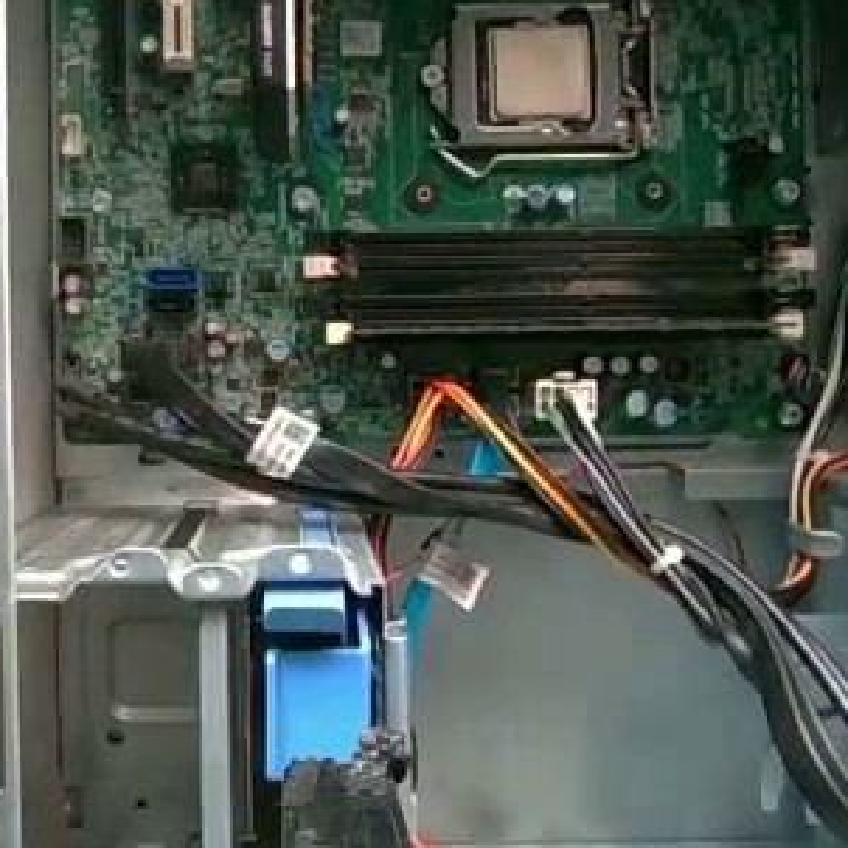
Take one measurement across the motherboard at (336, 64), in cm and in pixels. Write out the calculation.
Real span ≈ 24.4 cm
Endpoints: (57, 64), (804, 64)
Apparent span = 804 − 57 = 747 px
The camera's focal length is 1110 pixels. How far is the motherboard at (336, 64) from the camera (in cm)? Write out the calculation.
Depth = focal length × real span / apparent span = 1110 × 24.4 / 747 = 36.3 cm
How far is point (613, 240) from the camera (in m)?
0.355
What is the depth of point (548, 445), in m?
0.351
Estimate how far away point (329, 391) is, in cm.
35.8
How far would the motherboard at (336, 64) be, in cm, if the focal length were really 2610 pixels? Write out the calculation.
Depth = focal length × real span / apparent span = 2610 × 24.4 / 747 = 85.3 cm
